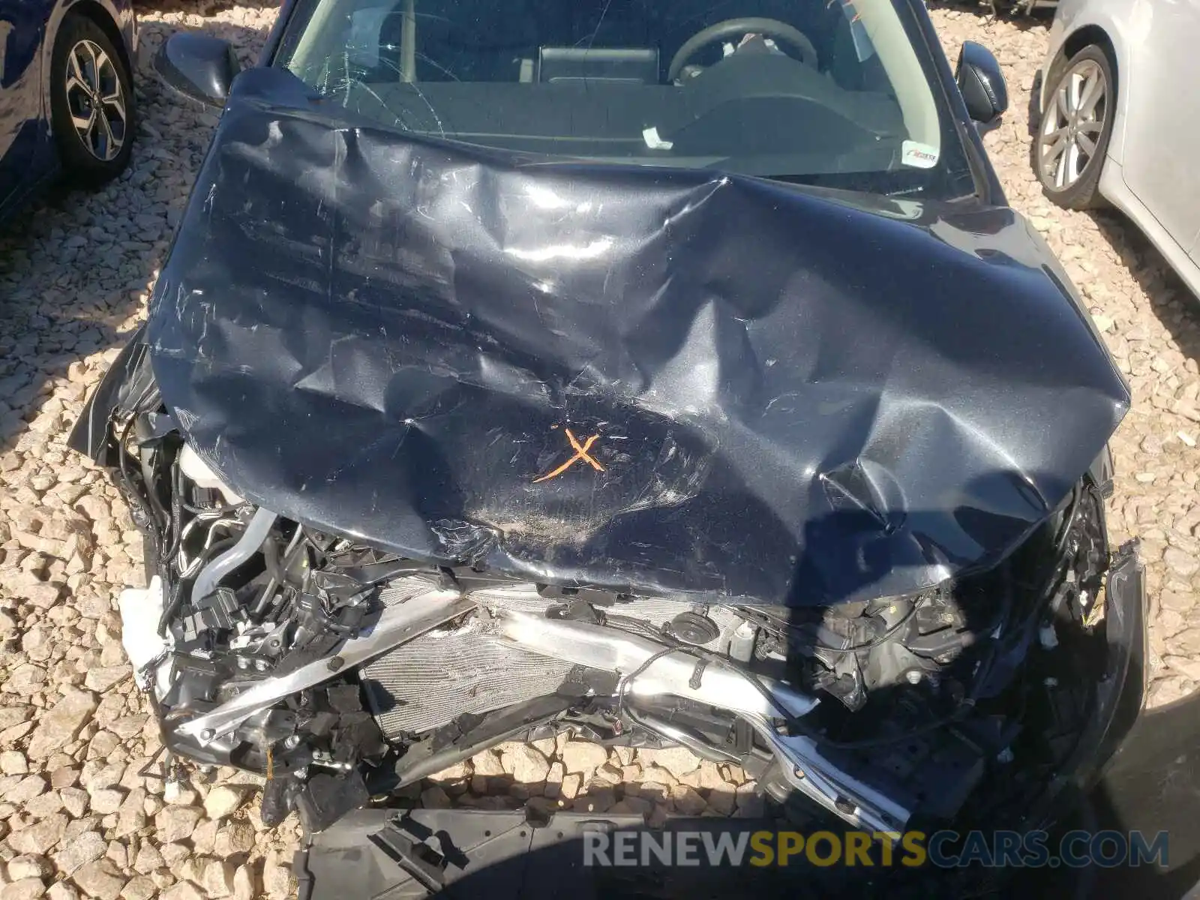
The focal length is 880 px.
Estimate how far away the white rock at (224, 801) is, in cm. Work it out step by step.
Edge pixels: (203, 801), (242, 801)
True size ≈ 10.2 cm
Size in pixels = 242 − 203 = 39 px
Distance from the camera = focal length × true size / size in pixels = 880 × 10.2 / 39 = 230.2 cm
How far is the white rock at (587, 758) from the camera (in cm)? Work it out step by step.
Edge pixels: (560, 757), (608, 757)
True size ≈ 13.2 cm
Size in pixels = 608 − 560 = 48 px
Distance from the camera = focal length × true size / size in pixels = 880 × 13.2 / 48 = 242.0 cm
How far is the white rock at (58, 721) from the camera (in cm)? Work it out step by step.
Edge pixels: (92, 693), (29, 756)
True size ≈ 25.3 cm
Size in pixels = √((92 − 29)² + (756 − 693)²) = 89 px
Distance from the camera = focal length × true size / size in pixels = 880 × 25.3 / 89 = 250.2 cm
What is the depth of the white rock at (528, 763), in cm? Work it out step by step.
Edge pixels: (502, 764), (548, 764)
True size ≈ 12.9 cm
Size in pixels = 548 − 502 = 46 px
Distance from the camera = focal length × true size / size in pixels = 880 × 12.9 / 46 = 246.8 cm
